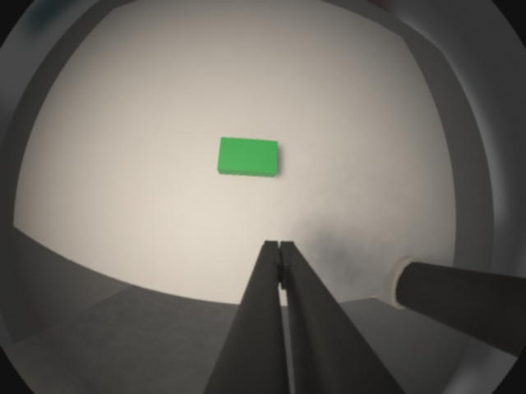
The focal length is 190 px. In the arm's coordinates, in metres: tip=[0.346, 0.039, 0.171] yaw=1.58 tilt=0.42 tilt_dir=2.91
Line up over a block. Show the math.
Block: at (247, 157)
Going straight down, the gripper lands at: (259, 237)
Error right in the image ≈ -0.019 m
Error up in the image ≈ 0.090 m
Image right, in the arm's axes = (cos(yaw), sin(yaw)) = (cos(1.58), sin(1.58)) = (-0.009, 1.000)
Image up, in the arm's axes = (-sin(yaw), cos(yaw)) = (-1.000, -0.009)
Move = error right × image right + error up × image up = -0.019 × (-0.009, 1.000) + 0.090 × (-1.000, -0.009) = (-0.090, -0.020) m
Target = tip + move = (0.346, 0.039) + (-0.090, -0.020) = (0.256, 0.019) m
Distance to move = √((-0.090)² + (-0.020)²) = 0.092 m
Lined up before moving (within 0.02 m)? 0.092 ≥ 0.02, so no
